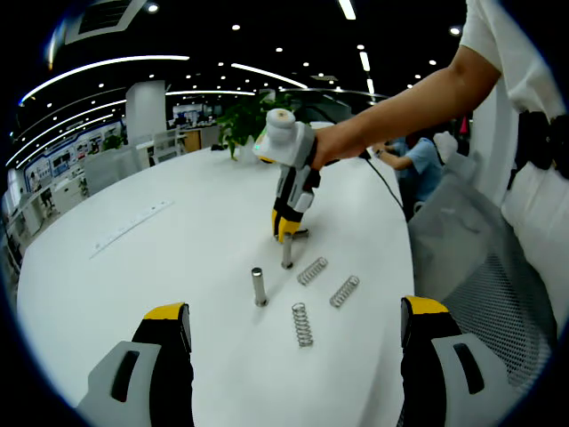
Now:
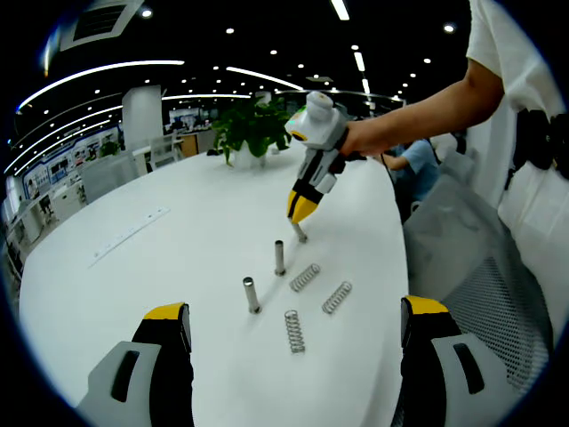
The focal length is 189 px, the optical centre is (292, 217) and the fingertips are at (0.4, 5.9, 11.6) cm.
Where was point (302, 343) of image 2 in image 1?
[310, 337]
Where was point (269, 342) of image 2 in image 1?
[276, 335]
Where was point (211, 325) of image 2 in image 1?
[215, 318]
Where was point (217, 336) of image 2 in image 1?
[221, 330]
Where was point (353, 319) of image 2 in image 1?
[358, 315]
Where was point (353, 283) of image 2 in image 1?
[360, 278]
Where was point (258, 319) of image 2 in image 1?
[264, 312]
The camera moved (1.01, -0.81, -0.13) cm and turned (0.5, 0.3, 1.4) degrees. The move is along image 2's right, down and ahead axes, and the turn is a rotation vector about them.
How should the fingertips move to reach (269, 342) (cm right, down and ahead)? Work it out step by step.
In image 1: (276, 335)
Lens distortion: too large to triangulate
Estimated depth ≈ 18.1 cm
Right of the camera ≈ -2.6 cm
Down from the camera ≈ 14.3 cm
Offset = (right, down, depth) - fingertips = (-2.6, 14.3, 18.1) - (0.4, 5.9, 11.6) = (-3.0, 8.4, 6.5) cm
Would the fingertips close on that exact spot? no
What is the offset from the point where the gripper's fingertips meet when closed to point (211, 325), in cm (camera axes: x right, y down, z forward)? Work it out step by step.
In image 1: (215, 318)
Lens distortion: too large to triangulate
Estimated depth ≈ 19.2 cm
Right of the camera ≈ -10.1 cm
Down from the camera ≈ 13.5 cm
Offset = (right, down, depth) - fingertips = (-10.1, 13.5, 19.2) - (0.4, 5.9, 11.6) = (-10.5, 7.6, 7.6) cm
Would the fingertips close on that exact spot? no
